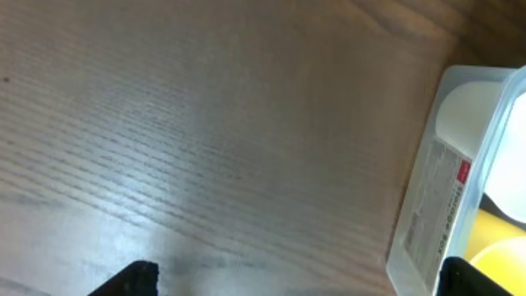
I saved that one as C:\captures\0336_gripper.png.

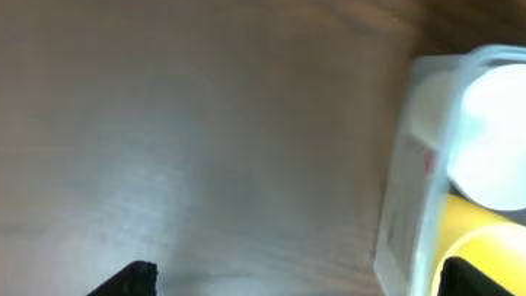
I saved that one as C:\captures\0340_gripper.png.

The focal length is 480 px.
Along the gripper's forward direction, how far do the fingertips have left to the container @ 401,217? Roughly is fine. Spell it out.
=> six inches
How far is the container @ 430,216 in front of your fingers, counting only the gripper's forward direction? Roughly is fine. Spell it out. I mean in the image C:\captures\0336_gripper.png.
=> six inches
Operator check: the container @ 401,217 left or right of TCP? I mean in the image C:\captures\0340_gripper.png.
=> right
